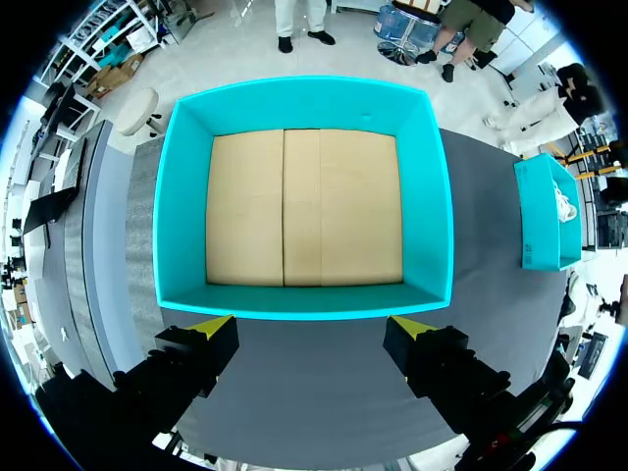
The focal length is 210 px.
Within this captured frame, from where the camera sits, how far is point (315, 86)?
0.229m

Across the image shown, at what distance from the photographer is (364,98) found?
0.824 feet

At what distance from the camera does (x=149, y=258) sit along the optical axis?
0.349 metres

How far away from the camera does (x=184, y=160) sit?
0.266 metres

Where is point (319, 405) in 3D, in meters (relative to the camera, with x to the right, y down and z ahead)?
(0.015, 0.360, 0.347)

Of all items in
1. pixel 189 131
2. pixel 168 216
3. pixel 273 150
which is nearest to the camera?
pixel 168 216

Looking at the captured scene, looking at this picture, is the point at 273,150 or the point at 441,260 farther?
the point at 273,150

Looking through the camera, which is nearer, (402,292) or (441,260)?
(441,260)

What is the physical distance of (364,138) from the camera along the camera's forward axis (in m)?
0.348

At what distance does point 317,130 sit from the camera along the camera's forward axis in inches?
13.66

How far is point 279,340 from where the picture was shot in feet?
1.142

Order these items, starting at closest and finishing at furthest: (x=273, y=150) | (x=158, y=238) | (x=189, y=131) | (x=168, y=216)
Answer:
1. (x=158, y=238)
2. (x=168, y=216)
3. (x=189, y=131)
4. (x=273, y=150)

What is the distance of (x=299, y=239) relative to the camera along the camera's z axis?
346 mm

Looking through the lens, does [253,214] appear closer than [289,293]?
No

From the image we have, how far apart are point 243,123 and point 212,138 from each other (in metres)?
0.080

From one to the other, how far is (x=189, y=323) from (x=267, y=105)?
1.405 feet

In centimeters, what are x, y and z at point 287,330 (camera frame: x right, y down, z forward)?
(-4.6, 16.2, 34.8)

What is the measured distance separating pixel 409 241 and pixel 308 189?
193mm

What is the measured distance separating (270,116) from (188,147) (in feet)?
0.480

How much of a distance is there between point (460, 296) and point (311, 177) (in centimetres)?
39.3

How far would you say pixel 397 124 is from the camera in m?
0.308

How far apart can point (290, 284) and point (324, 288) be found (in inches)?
2.26

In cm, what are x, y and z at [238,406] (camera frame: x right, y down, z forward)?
(-17.2, 38.8, 34.6)
